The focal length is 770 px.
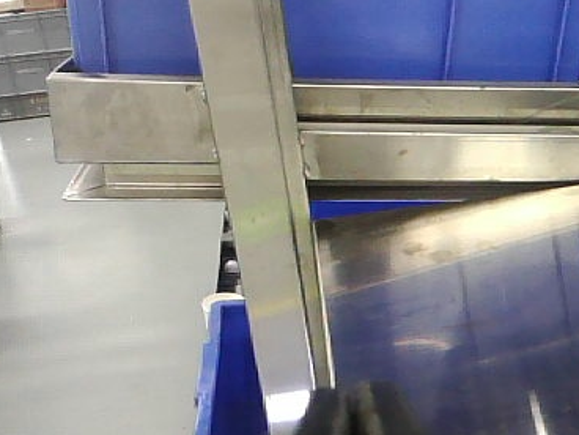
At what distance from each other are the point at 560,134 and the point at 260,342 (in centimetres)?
29.5

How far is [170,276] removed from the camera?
2.44 metres

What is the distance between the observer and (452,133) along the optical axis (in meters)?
0.62

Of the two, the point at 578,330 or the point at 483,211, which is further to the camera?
the point at 483,211

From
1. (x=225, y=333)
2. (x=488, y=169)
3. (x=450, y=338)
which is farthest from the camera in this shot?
(x=225, y=333)

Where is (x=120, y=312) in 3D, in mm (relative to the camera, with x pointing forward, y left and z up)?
(2264, 479, -272)

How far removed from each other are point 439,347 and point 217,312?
692mm

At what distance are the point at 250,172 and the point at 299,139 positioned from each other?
6.2 centimetres

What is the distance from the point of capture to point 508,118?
0.65 m

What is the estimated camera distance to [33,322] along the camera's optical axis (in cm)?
227.9

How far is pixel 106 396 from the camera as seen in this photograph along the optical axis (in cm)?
188.7

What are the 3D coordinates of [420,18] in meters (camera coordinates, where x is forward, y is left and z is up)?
(0.669, -0.113, 0.171)

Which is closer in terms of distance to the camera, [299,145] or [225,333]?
[299,145]

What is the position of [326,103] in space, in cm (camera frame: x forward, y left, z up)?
(64.6, -3.1, 9.5)

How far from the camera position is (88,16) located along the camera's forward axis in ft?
2.19

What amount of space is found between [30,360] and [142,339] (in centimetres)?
28.5

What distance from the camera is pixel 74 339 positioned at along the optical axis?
2.16 m

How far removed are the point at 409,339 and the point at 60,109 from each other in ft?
1.16

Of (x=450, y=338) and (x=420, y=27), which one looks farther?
(x=420, y=27)

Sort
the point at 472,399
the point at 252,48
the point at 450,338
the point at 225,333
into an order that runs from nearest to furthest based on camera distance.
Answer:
the point at 472,399, the point at 450,338, the point at 252,48, the point at 225,333

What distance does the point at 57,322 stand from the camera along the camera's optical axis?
2.26m

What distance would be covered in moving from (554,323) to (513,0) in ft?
1.08

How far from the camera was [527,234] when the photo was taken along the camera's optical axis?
54.9 centimetres
